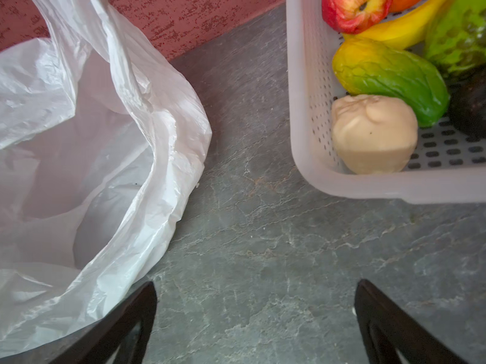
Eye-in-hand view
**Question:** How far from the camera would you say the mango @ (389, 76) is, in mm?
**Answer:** 186mm

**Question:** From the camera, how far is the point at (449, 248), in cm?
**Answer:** 17.1cm

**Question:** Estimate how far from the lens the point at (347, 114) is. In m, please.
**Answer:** 0.179m

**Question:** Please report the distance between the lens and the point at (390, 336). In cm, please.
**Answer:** 7.0cm

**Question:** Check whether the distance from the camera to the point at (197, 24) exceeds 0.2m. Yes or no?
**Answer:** yes

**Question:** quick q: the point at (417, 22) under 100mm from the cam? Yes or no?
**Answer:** no

